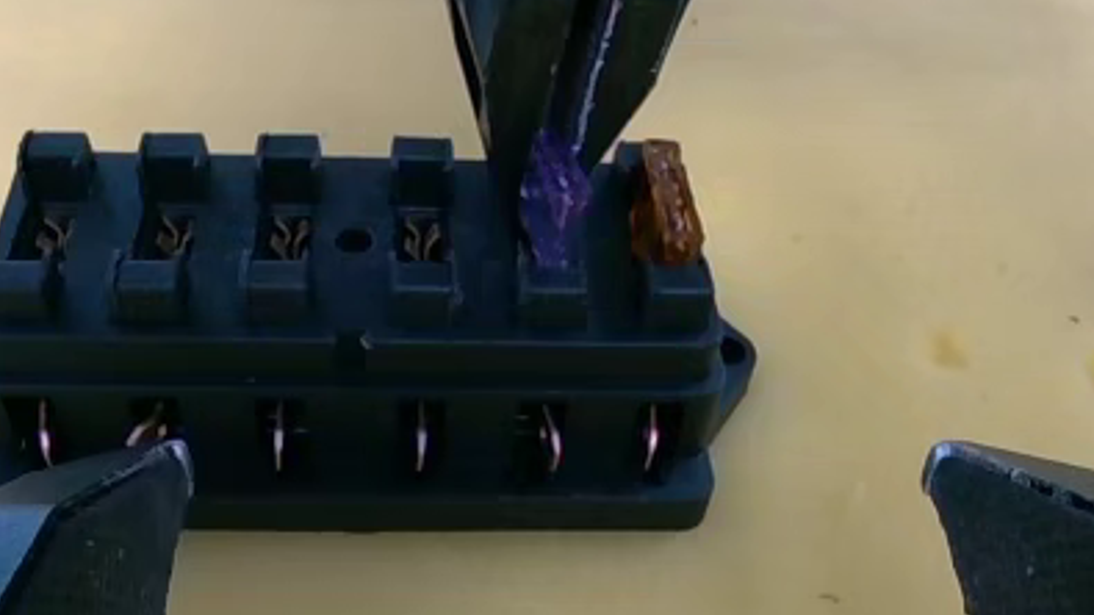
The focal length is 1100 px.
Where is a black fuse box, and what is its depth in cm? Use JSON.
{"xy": [339, 325], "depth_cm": 13.5}
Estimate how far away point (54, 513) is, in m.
0.07
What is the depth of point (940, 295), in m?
0.17
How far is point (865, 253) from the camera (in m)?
0.18
